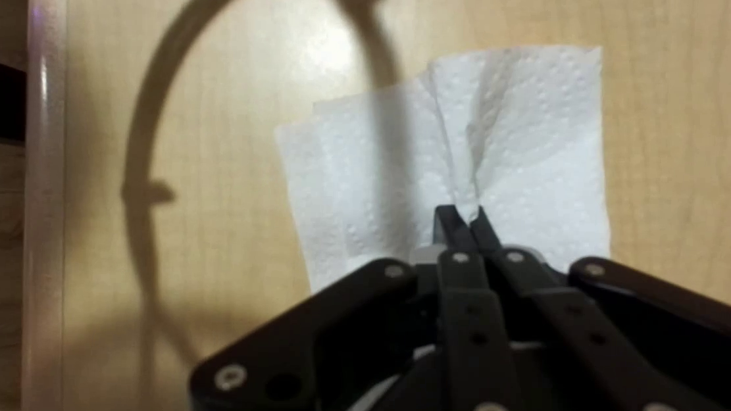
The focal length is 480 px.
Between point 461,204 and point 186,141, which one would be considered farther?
point 186,141

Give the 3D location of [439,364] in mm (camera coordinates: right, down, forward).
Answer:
(13, 28, 87)

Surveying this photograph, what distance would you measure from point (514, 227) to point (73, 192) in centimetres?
16.5

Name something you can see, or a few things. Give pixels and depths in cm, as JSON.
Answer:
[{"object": "tissue", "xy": [538, 148], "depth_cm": 16.4}, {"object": "table", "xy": [689, 153], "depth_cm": 16.6}]

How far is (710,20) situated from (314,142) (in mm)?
147

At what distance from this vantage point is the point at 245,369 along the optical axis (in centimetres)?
8.9

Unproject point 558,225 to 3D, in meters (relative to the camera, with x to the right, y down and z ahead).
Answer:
(0.066, 0.007, 0.165)

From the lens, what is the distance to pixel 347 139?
0.567 feet

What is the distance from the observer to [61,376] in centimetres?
18.7

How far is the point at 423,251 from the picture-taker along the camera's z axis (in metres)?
0.15

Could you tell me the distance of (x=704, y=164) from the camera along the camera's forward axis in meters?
0.17

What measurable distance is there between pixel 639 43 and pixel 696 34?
2.0cm

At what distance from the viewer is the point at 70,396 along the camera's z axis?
18.6 centimetres

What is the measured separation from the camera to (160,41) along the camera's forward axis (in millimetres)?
188

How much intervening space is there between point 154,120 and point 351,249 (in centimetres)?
9.1

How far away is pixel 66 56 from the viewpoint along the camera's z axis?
19.1 centimetres

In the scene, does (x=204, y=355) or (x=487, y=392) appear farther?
(x=204, y=355)
